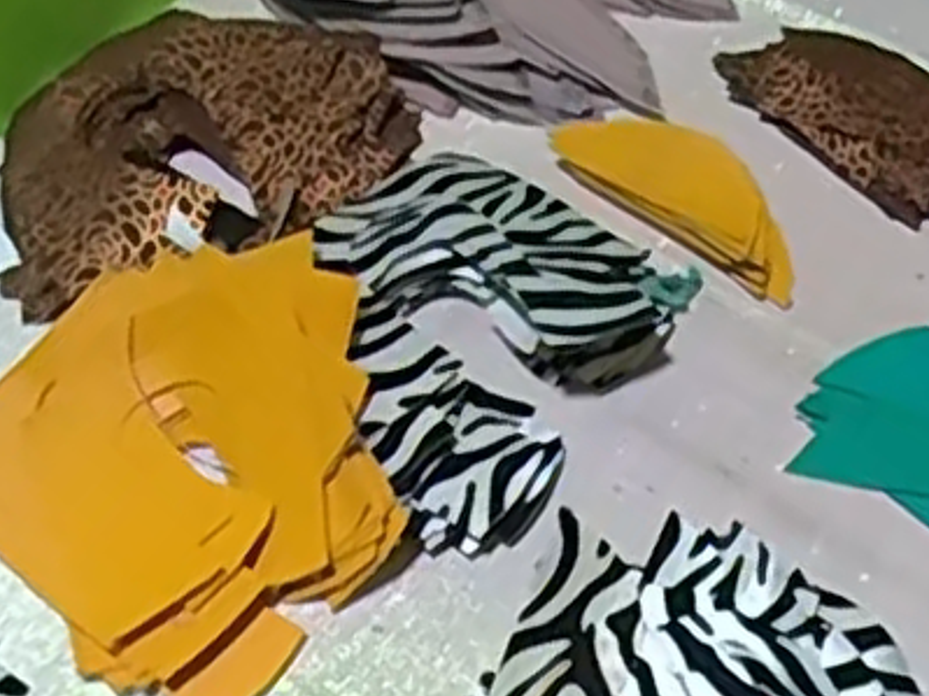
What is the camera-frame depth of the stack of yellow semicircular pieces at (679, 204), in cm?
65.7
